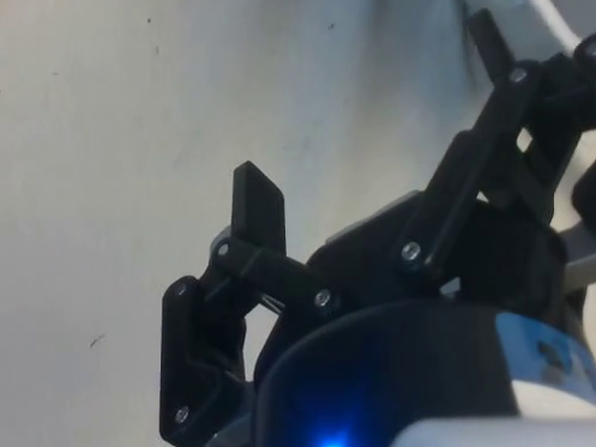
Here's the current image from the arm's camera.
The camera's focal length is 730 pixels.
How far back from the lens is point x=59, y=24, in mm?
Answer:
Approx. 499 millimeters
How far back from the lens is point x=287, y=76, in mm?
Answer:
Approx. 530 millimeters
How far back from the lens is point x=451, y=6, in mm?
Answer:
Approx. 522 millimeters
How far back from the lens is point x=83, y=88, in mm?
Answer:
Approx. 518 millimeters
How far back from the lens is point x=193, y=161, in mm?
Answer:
Approx. 551 millimeters
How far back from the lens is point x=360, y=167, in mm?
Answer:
Approx. 566 millimeters
